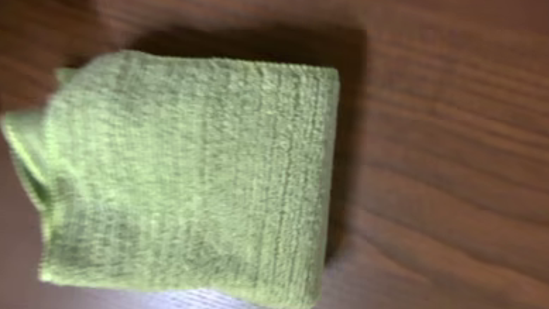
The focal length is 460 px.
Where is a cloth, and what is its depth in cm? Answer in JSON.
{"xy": [171, 153], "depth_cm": 20.9}
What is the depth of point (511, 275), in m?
0.23
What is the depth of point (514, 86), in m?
0.21
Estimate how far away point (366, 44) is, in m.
0.22
